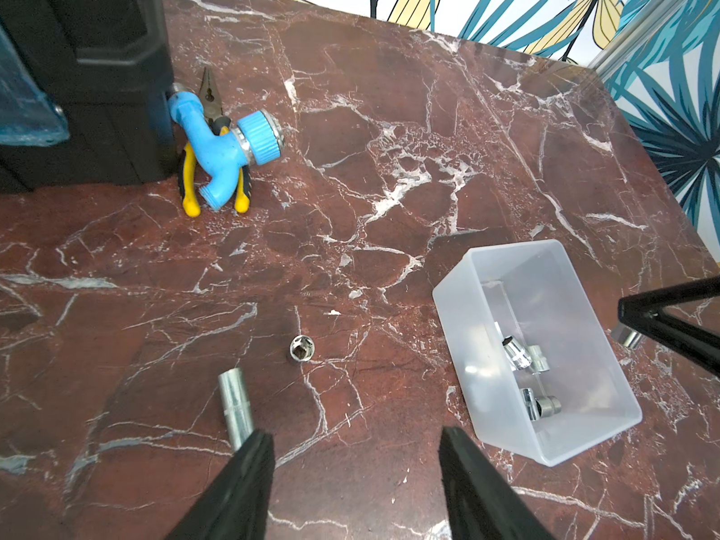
Question: How far off is the point at (654, 492) from whoever took this picture? Answer in a sentence.
Answer: The distance from the camera to the point at (654, 492) is 296 mm.

Question: Does the point at (68, 236) lie beyond 400 mm of the camera?
Answer: no

Question: If you measured straight from the point at (68, 236) to the point at (342, 516) with a ruler, what would you get? Answer in a sentence.
Answer: The real-world distance between the point at (68, 236) and the point at (342, 516) is approximately 272 mm.

Question: What's the depth to the point at (571, 31)? Answer in a sentence.
Answer: The point at (571, 31) sits 585 mm from the camera.

Question: does the point at (342, 516) sit further than 150 mm away from the lens
Answer: yes

Question: Give the depth of the point at (294, 470) relative to the camera. Answer in a sentence.
Answer: In this image, the depth of the point at (294, 470) is roughly 210 mm.

Question: Estimate the distance from the camera to the point at (227, 442). Answer in a sentence.
Answer: The z-distance from the camera to the point at (227, 442) is 203 mm.

Question: what depth is the point at (78, 97) at
Answer in a sentence.
Answer: The distance from the camera to the point at (78, 97) is 162 mm.

